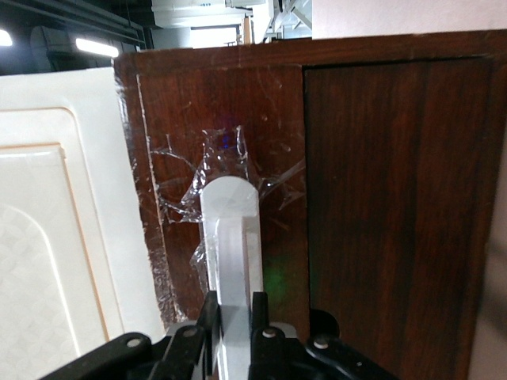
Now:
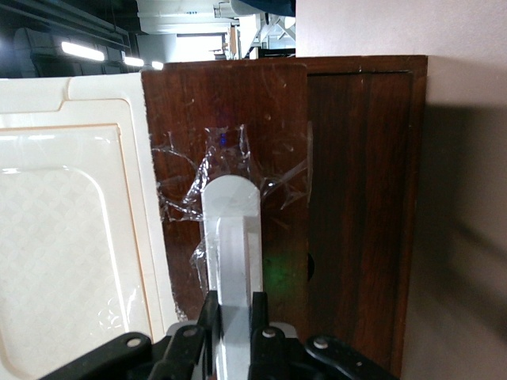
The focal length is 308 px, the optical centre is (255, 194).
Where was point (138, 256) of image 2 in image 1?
[102, 316]
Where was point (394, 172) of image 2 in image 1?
[457, 205]
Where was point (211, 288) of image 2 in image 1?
moved
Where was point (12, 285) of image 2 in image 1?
out of view
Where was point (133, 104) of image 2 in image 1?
[79, 115]
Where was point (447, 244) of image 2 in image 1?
out of view
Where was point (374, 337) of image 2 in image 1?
out of view
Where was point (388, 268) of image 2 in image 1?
[443, 334]
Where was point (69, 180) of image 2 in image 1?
[1, 220]
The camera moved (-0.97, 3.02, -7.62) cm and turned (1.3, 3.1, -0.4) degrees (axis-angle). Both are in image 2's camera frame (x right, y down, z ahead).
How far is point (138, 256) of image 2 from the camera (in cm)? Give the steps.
Match in image 1: (102, 316)
Lens distortion: small
Without the rotation = (102, 316) rotated by (-1.3, -3.1, 0.4) degrees = (78, 327)
Parallax in y = 327 - 256 = 71 px
Pixels from centre = 327 - 194 = 133 px
Depth = (focal length * move down - pixels from centre * move ahead) / parallax = (308 * 3.02 - 133 * (-7.62)) / 71 = (930.16 - (-1013.46)) / 71 = 1943.62 / 71 = 27.4 cm
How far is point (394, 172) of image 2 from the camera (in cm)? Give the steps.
Match in image 1: (457, 205)
Lens distortion: small
Without the rotation = (457, 205) rotated by (-1.3, -3.1, 0.4) degrees = (434, 213)
Parallax in y = 213 - 172 = 41 px
Pixels from centre = 213 - 194 = 19 px
Depth = (focal length * move down - pixels from centre * move ahead) / parallax = (308 * 3.02 - 19 * (-7.62)) / 41 = (930.16 - (-144.78)) / 41 = 1074.94 / 41 = 26.2 cm
